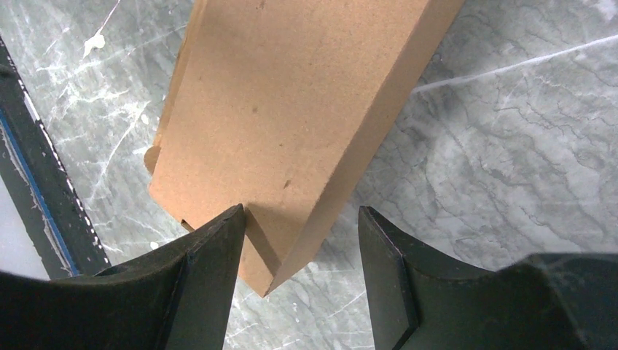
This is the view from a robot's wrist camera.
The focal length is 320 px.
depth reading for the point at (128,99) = 25 centimetres
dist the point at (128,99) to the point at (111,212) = 11 centimetres
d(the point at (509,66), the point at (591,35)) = 3 centimetres
